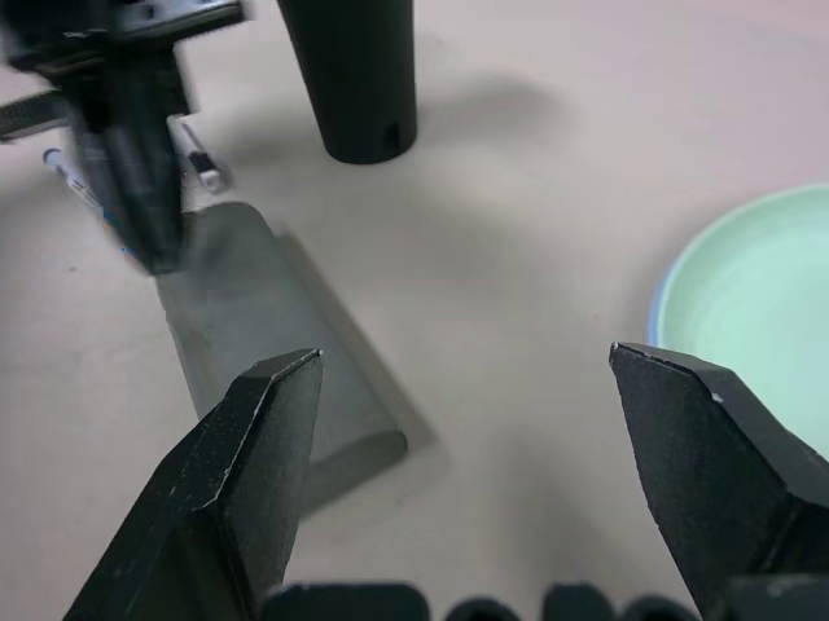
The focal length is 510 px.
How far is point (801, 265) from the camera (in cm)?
21.7
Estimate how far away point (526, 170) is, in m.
0.286
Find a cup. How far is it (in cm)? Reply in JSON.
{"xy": [350, 79], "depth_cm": 25.4}
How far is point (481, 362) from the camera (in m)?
0.203
